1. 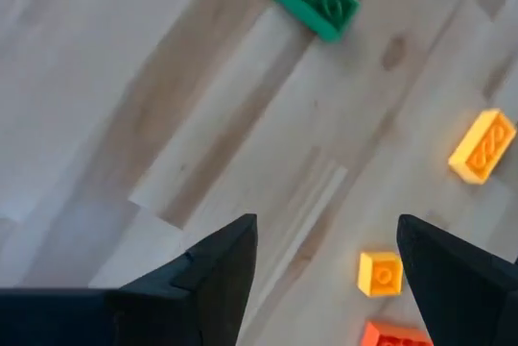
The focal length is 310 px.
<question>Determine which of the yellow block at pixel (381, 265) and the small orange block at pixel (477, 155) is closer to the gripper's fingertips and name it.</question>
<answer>the yellow block</answer>
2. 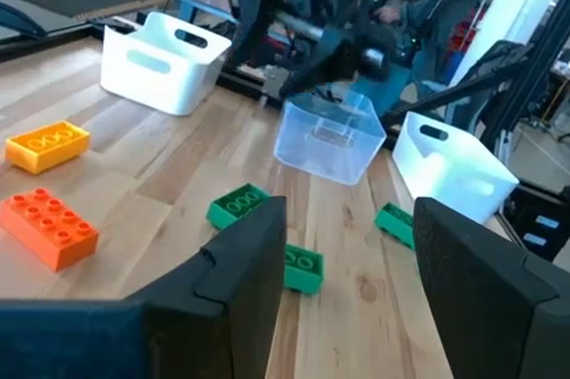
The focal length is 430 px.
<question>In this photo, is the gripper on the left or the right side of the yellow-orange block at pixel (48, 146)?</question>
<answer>right</answer>
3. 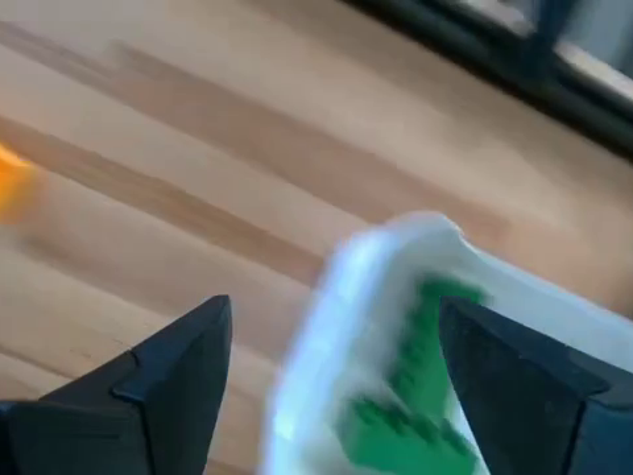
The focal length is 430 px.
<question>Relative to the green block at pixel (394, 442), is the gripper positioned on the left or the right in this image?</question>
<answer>left</answer>
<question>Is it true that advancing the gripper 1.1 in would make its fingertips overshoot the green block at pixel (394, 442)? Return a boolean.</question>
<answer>false</answer>
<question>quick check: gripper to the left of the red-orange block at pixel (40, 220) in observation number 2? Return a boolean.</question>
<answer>false</answer>
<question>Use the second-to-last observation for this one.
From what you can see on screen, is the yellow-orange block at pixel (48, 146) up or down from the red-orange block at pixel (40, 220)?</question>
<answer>up</answer>
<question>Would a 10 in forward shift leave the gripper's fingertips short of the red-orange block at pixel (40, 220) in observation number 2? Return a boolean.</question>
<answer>false</answer>
